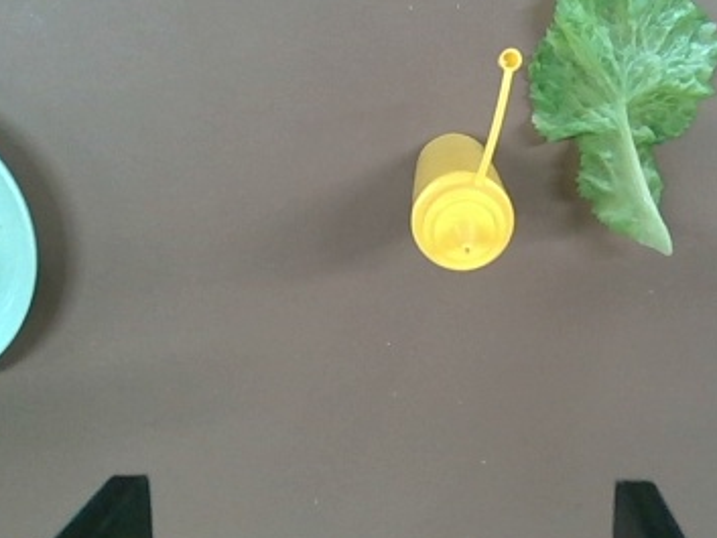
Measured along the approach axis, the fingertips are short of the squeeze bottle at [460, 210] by 19.3 centimeters.
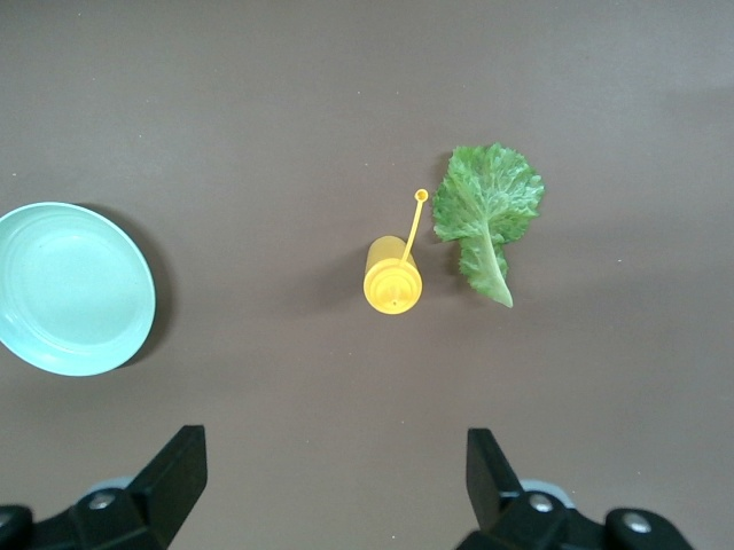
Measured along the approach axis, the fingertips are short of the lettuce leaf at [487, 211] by 31.3 centimeters.
